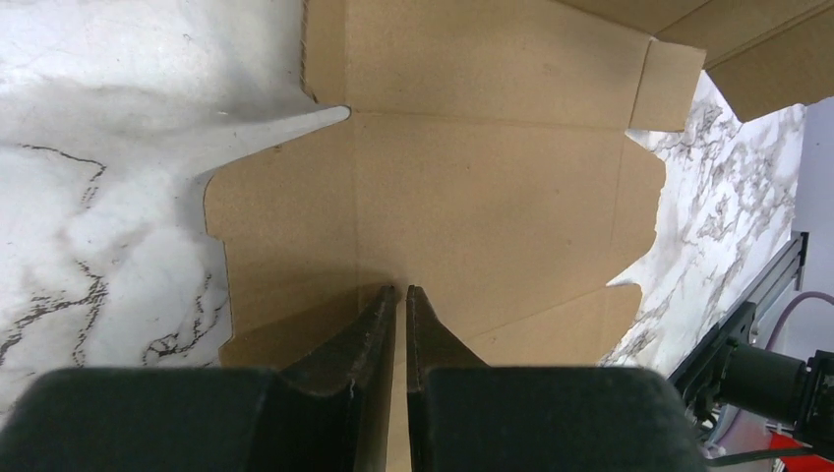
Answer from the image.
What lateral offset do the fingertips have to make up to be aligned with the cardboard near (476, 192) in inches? right: 1.2 inches
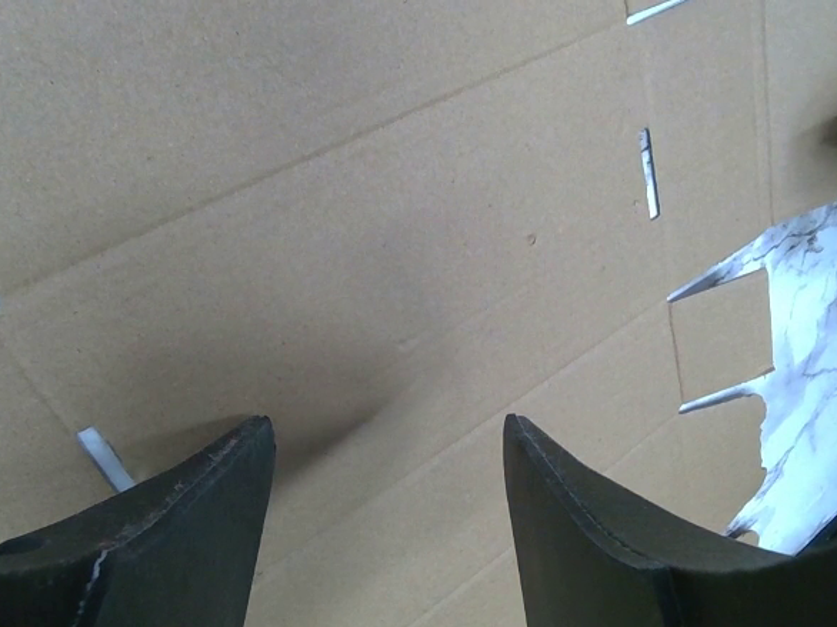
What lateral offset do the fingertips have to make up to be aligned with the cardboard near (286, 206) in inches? left: 0.9 inches
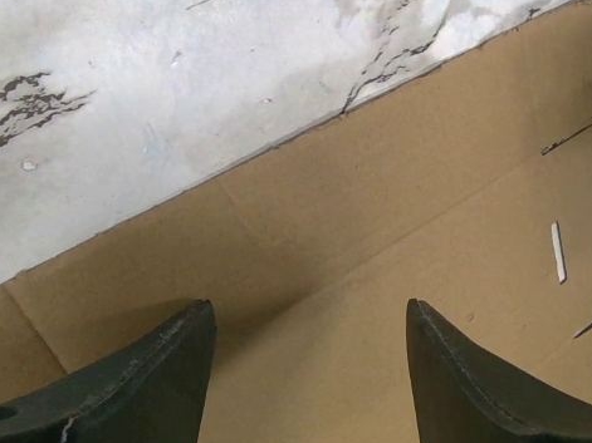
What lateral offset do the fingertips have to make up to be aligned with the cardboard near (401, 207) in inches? right: 1.2 inches
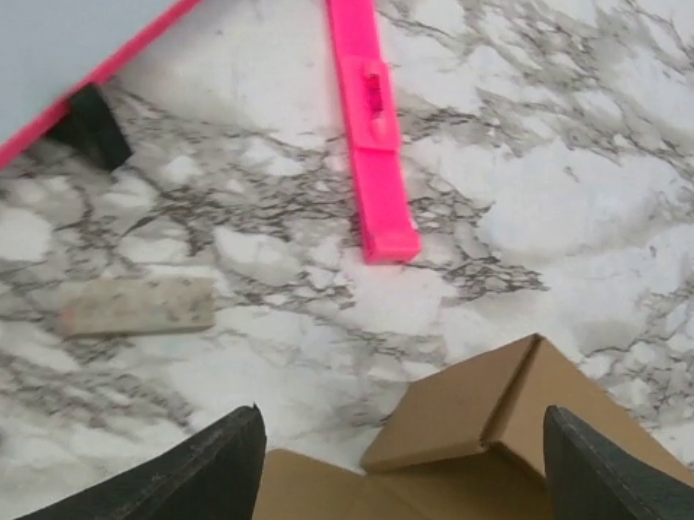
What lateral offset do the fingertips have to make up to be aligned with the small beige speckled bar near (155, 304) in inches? left: 3.9 inches
